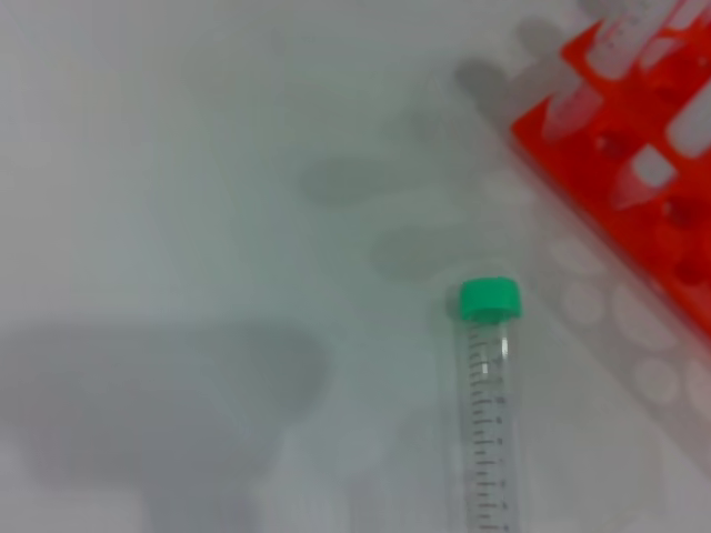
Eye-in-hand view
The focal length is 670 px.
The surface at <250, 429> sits 9 inches from the camera.
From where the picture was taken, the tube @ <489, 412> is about 9 inches away.
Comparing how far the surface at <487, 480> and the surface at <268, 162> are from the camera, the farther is the surface at <268, 162>.
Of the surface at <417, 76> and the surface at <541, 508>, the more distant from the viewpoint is the surface at <417, 76>.
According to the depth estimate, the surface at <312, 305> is 9 inches from the camera.
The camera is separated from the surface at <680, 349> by 10 inches.
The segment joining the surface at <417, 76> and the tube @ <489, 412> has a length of 6 inches.
